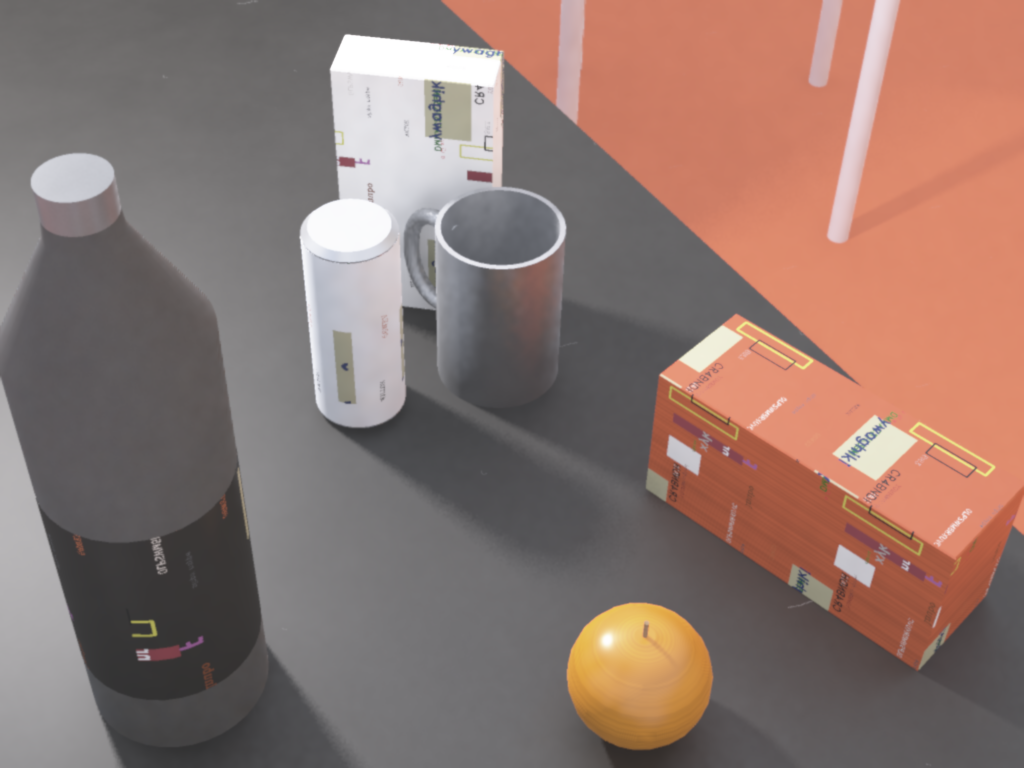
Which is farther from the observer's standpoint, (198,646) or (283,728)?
(283,728)

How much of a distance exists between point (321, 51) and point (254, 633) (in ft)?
1.932

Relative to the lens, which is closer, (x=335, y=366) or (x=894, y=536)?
(x=894, y=536)

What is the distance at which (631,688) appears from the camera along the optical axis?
72.3cm

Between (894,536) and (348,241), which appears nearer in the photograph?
(894,536)

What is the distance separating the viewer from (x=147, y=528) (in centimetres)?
64.8

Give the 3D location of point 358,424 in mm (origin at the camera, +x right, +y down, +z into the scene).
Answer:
(-89, 24, 908)

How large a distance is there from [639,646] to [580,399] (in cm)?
23.7

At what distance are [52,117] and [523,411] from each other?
0.450 meters

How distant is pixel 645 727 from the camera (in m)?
0.727

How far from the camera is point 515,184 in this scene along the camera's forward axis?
1088 millimetres

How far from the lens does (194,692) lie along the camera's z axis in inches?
28.89

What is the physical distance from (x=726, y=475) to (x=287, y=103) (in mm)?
499

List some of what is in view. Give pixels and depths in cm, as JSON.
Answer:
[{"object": "box", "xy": [416, 130], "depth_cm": 89.6}]

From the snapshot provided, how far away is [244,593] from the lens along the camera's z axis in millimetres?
725

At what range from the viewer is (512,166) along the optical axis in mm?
1102

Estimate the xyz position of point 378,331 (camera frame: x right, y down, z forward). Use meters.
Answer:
(-0.074, -0.029, 0.863)

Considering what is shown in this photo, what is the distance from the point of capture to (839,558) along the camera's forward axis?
31.38 inches
